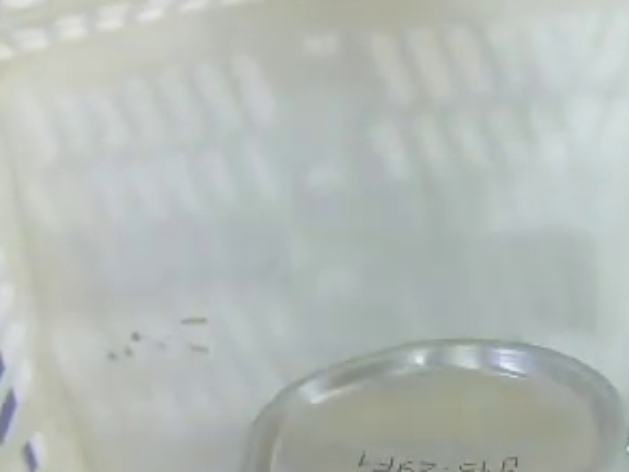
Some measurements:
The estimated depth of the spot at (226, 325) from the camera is 9.6 inches.
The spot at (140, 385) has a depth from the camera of 9.8 inches.
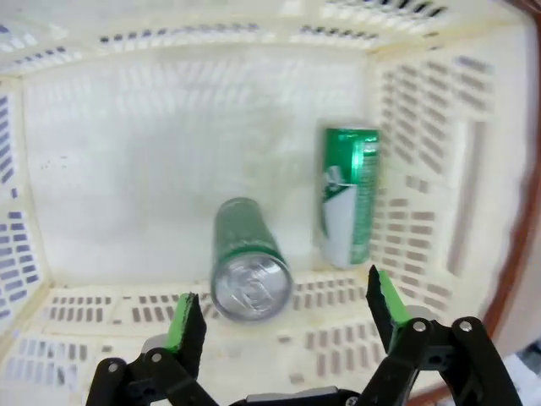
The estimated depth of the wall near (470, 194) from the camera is 6.5 inches.
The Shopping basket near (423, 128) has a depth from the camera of 8.2 inches.
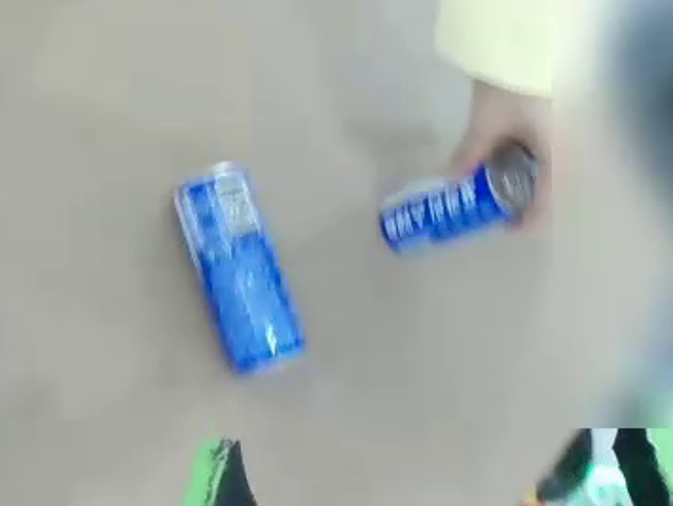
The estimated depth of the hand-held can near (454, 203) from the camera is 19.0 inches.
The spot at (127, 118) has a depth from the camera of 18.2 inches.
